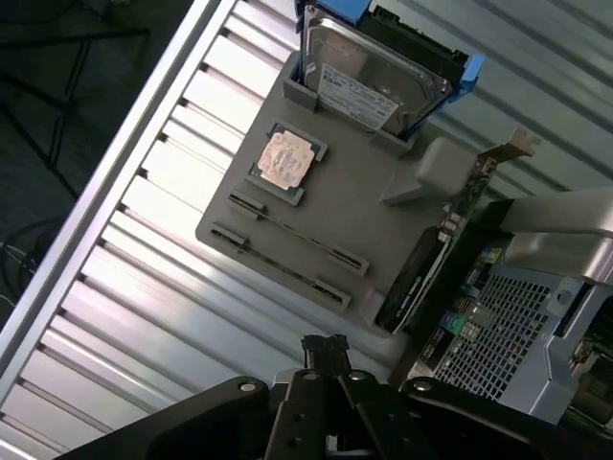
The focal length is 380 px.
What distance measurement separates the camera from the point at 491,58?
0.38 meters

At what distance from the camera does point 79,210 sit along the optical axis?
1.210 ft

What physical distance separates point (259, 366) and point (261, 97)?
265 millimetres

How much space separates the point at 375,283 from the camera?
1.183ft

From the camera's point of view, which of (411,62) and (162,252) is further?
(162,252)

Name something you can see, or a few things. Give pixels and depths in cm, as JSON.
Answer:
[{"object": "square processor chip", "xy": [288, 158], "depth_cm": 34.9}, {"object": "expansion card", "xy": [421, 278], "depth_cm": 29.3}]

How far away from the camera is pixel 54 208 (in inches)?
47.26

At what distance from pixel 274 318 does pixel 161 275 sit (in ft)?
0.39

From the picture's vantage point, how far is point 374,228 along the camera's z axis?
0.36 m

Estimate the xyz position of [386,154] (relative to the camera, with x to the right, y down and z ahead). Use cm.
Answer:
(7.8, -7.7, 36.2)

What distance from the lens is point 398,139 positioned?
33.2cm

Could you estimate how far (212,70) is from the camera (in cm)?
36.9

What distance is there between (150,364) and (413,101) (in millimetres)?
336

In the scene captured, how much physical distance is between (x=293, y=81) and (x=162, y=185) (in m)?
0.16

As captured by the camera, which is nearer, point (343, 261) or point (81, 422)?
point (343, 261)

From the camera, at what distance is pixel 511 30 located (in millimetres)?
376

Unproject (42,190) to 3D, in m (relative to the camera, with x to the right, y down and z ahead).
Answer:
(-0.845, -0.143, 1.200)
